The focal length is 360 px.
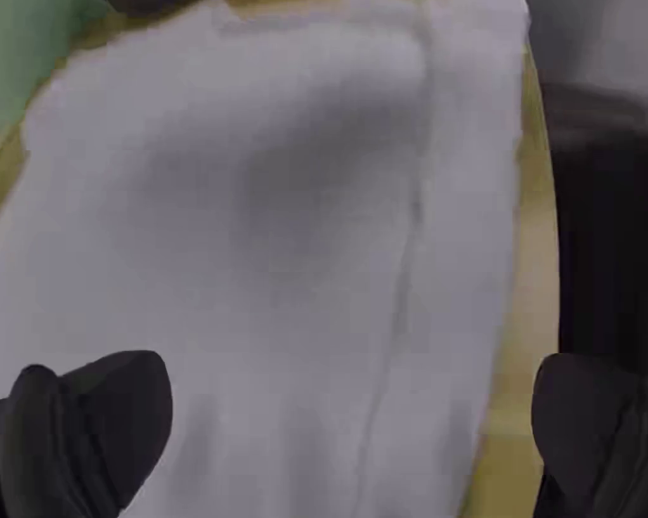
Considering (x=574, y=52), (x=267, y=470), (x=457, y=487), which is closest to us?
(x=457, y=487)

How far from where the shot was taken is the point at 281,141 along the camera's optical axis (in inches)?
8.96

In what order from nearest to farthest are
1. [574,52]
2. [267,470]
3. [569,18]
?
1. [267,470]
2. [569,18]
3. [574,52]

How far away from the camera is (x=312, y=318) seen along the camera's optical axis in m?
0.189

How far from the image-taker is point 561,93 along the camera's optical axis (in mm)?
888

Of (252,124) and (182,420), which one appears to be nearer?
(182,420)

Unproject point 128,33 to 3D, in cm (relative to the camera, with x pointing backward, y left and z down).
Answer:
(-38.1, 27.8, -29.3)

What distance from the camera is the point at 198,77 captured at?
0.271 metres

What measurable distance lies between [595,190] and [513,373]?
15.3cm

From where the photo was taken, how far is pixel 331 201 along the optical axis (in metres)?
0.206

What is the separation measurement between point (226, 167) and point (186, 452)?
17.9 centimetres

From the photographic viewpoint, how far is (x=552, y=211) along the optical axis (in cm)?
16.9

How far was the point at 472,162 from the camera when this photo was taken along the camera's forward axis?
187mm

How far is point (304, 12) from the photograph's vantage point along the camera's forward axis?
26.8cm

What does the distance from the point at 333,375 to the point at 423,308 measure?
2.17 inches

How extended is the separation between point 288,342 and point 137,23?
18.87 inches

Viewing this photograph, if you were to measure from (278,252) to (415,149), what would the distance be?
0.330ft

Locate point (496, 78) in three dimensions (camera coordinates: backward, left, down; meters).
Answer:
(-0.199, -0.115, -0.117)

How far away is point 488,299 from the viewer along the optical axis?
166 millimetres

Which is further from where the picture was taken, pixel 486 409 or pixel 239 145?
pixel 239 145

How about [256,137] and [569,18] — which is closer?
[256,137]

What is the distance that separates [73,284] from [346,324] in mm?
213

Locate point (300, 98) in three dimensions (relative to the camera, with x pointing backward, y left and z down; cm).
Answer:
(-23.5, 1.7, -11.1)
